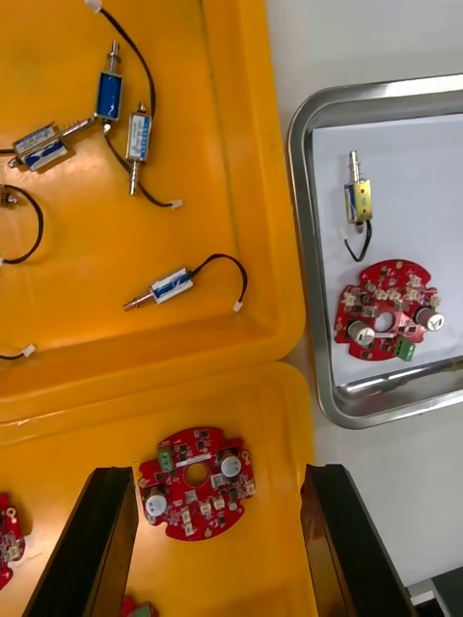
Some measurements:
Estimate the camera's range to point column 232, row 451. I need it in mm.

309 millimetres.

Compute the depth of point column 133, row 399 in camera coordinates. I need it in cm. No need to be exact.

23 centimetres.

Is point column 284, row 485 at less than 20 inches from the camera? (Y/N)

Y.

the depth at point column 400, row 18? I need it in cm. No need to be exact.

29 centimetres.

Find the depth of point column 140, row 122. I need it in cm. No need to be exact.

25 centimetres.

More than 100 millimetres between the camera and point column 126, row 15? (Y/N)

Y.

